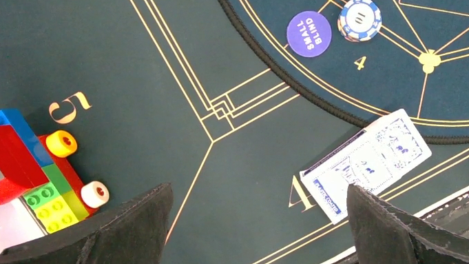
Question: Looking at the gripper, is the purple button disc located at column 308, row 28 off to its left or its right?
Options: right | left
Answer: right

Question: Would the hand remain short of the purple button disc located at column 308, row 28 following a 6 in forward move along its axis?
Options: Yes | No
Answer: Yes

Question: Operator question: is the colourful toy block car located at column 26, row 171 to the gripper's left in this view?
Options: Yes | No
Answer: Yes

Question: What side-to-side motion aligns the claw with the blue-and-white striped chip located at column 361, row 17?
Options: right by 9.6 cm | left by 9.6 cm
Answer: right by 9.6 cm

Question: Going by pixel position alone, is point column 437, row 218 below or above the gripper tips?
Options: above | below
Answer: below

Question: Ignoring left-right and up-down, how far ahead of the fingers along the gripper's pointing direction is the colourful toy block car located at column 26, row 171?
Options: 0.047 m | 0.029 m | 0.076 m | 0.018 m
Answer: 0.076 m

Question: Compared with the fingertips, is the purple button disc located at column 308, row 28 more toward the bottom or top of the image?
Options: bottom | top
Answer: top

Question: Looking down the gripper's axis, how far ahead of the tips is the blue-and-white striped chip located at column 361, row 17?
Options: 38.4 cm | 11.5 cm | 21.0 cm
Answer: 21.0 cm

